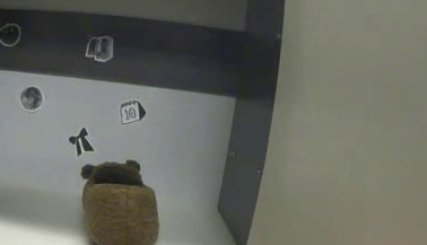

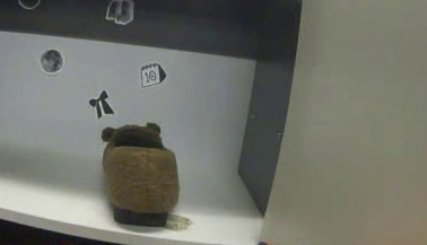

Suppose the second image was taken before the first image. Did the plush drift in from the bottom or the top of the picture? the top
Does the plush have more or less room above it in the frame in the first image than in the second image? more
